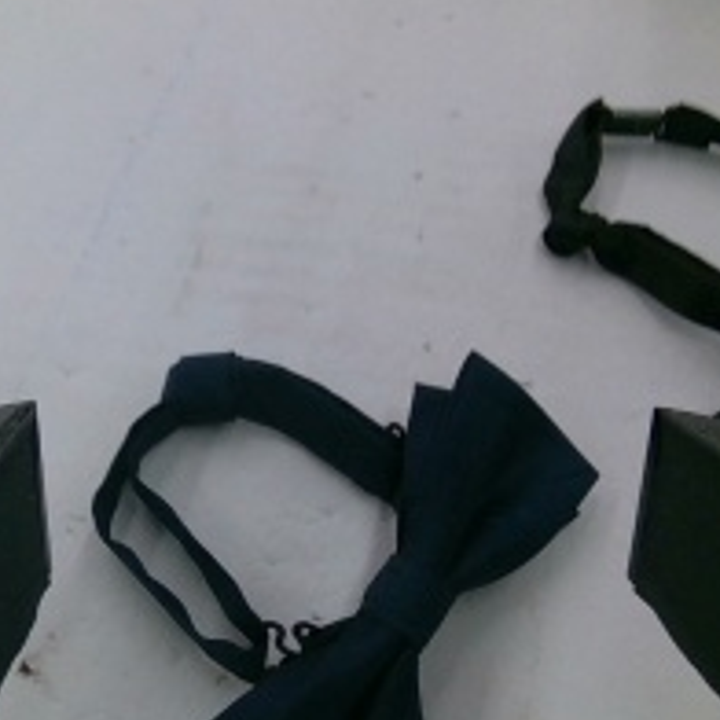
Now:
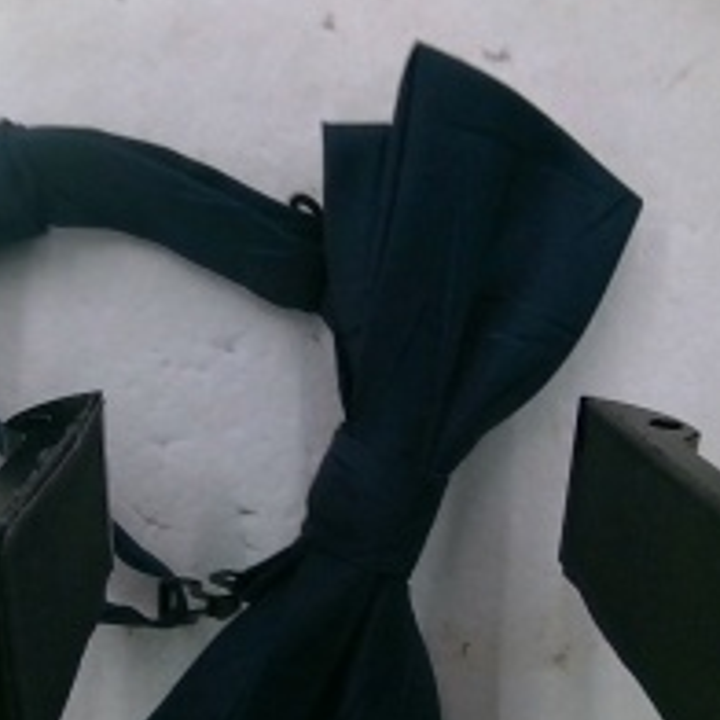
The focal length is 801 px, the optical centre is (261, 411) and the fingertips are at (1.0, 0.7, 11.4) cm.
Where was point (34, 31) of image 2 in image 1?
[253, 317]
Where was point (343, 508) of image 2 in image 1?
[387, 591]
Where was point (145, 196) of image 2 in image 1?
[301, 408]
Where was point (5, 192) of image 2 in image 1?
[223, 388]
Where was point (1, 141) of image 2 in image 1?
[227, 362]
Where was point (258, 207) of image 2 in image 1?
[368, 426]
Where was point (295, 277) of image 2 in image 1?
[382, 472]
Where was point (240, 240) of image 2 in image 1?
[352, 445]
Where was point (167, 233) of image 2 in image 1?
[307, 434]
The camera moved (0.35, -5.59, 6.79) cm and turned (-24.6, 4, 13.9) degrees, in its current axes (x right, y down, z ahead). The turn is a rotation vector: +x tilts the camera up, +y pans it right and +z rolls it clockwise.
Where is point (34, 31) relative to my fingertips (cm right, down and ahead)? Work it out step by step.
In image 1: (253, 317)
Lens distortion: small
Without the rotation = (253, 317) rotated by (24.6, -4, -13.9) degrees = (118, -60)
Shift in y = -60 - 31 = -91 px
Pixels from centre = -60 - 411 = -471 px
Depth = (focal length * move down - pixels from centre * move ahead) / shift = (801 * (-5.59) - (-471) * 6.79) / (-91) = (-4477.59 - (-3198.09)) / (-91) = -1279.5 / (-91) = 14.1 cm
Right of the camera = (x - centre x) * depth / focal length = (34 - 261) * 14.1 / 801 = -4.0 cm
Down from the camera = (y - centre y) * depth / focal length = (31 - 411) * 14.1 / 801 = -6.7 cm
From the fingertips = (right, down, depth) - fingertips = (-4.0, -6.7, 14.1) - (1.0, 0.7, 11.4) = (-5.0, -7.4, 2.7) cm
Between the fingers? no
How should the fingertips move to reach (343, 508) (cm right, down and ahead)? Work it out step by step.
In image 1: (387, 591)
Lens distortion: small
Without the rotation = (387, 591) rotated by (24.6, -4, -13.9) degrees = (328, 216)
Shift in y = 216 - 508 = -292 px
Pixels from centre = 216 - 411 = -195 px
Depth = (focal length * move down - pixels from centre * move ahead) / shift = (801 * (-5.59) - (-195) * 6.79) / (-292) = (-4477.59 - (-1324.05)) / (-292) = -3153.54 / (-292) = 10.8 cm
Right of the camera = (x - centre x) * depth / focal length = (343 - 261) * 10.8 / 801 = 1.1 cm
Down from the camera = (y - centre y) * depth / focal length = (508 - 411) * 10.8 / 801 = 1.3 cm
From the fingertips = (right, down, depth) - fingertips = (1.1, 1.3, 10.8) - (1.0, 0.7, 11.4) = (0.1, 0.6, -0.6) cm
Between the fingers? yes
